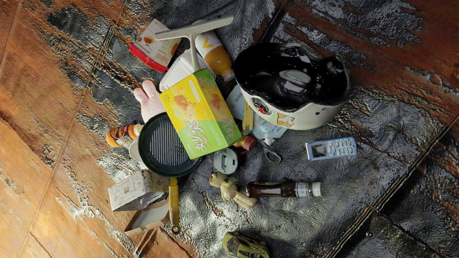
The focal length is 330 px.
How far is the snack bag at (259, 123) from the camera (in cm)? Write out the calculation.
Endpoints: (230, 92), (280, 137)
Physical span ~ 18.5 cm
Span in pixels = sqrt((280 - 230)**2 + (137 - 92)**2) = 67 px
Distance = focal length * physical span / span in pixels = 330 * 18.5 / 67 = 91.1 cm
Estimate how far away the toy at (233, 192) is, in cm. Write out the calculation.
Endpoints: (210, 175), (251, 207)
Physical span ~ 15.3 cm
Span in pixels = sqrt((251 - 210)**2 + (207 - 175)**2) = 52 px
Distance = focal length * physical span / span in pixels = 330 * 15.3 / 52 = 97.1 cm
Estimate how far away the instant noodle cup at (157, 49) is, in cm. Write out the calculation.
Endpoints: (130, 42), (165, 70)
Physical span ~ 13.8 cm
Span in pixels = sqrt((165 - 130)**2 + (70 - 42)**2) = 45 px
Distance = focal length * physical span / span in pixels = 330 * 13.8 / 45 = 101.2 cm
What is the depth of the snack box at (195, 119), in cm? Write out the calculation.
Endpoints: (184, 78), (219, 149)
Physical span ~ 21.6 cm
Span in pixels = sqrt((219 - 184)**2 + (149 - 78)**2) = 79 px
Distance = focal length * physical span / span in pixels = 330 * 21.6 / 79 = 90.2 cm
